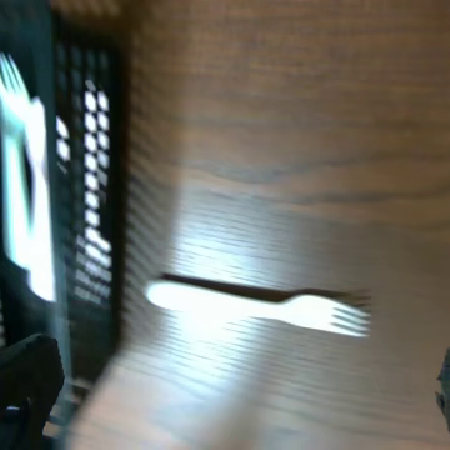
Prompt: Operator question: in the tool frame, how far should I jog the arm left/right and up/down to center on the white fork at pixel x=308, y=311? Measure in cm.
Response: 4.2 right, 10.7 down

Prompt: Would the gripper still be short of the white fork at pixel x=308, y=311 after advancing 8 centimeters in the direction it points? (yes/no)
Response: Yes

